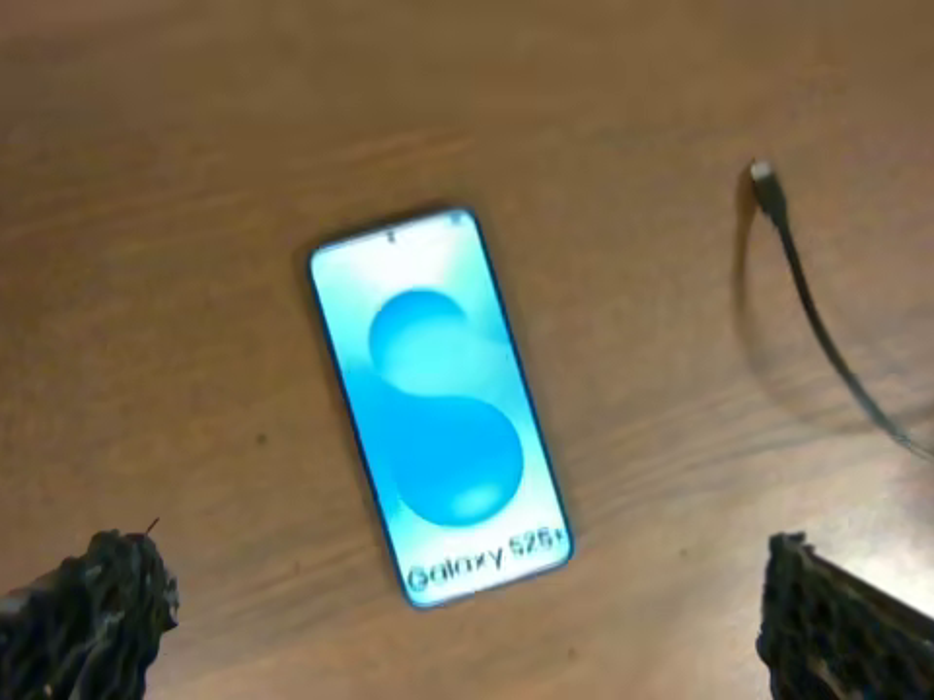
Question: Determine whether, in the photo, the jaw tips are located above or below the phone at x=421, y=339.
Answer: In the photo, the jaw tips are below the phone at x=421, y=339.

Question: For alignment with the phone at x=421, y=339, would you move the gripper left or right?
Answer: Left, judging by the image.

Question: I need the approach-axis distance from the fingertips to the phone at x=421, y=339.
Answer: Roughly 0.171 meters ahead of the tips.

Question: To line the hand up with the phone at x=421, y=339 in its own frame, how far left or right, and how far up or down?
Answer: Move the gripper 0.023 meters left and 0.041 meters down.

